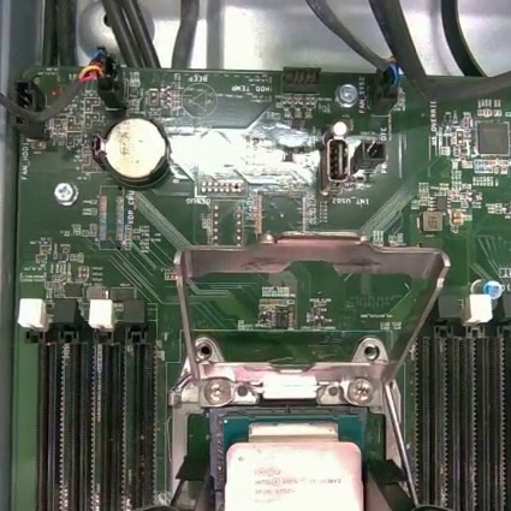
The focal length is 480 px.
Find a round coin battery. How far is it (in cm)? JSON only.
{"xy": [136, 149], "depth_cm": 15.6}
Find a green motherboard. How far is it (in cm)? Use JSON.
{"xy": [455, 205], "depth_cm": 16.6}
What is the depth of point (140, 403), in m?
0.156
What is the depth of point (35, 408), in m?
0.155
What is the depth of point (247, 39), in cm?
17.9
